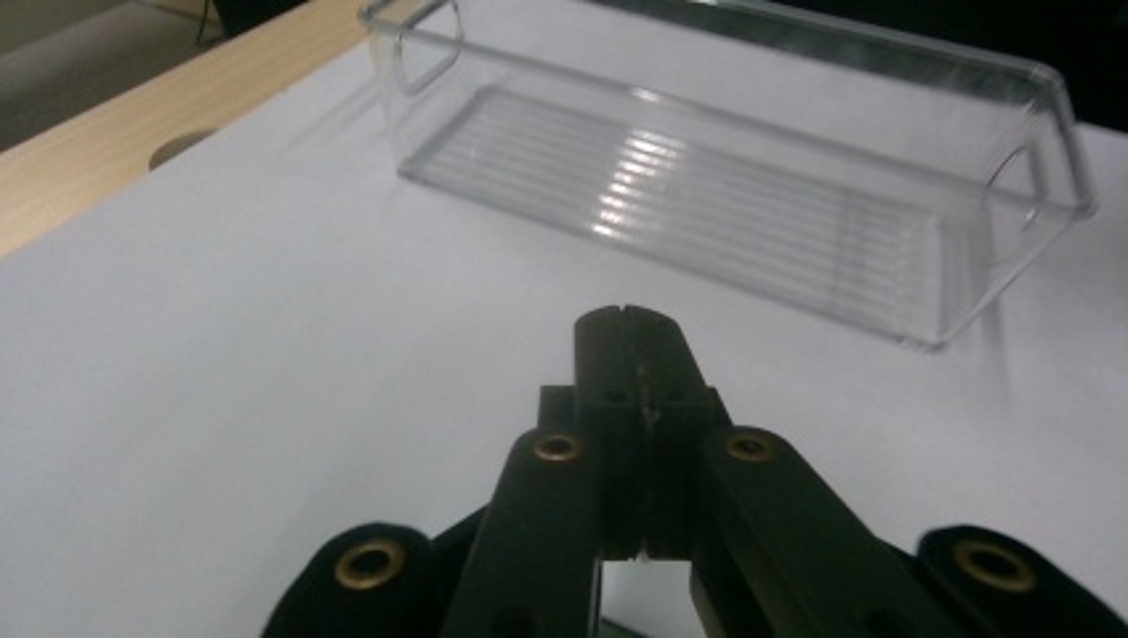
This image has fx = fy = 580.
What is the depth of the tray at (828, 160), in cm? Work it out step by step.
Actual span ≈ 24.2 cm
Opposite edges: (381, 74), (1070, 225)
Span in pixels = √((1070 − 381)² + (225 − 74)²) = 705 px
Depth = focal length × actual span ÷ span in pixels = 580 × 24.2 ÷ 705 = 19.9 cm
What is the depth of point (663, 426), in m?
0.075
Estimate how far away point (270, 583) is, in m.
0.157
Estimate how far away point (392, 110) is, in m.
0.243
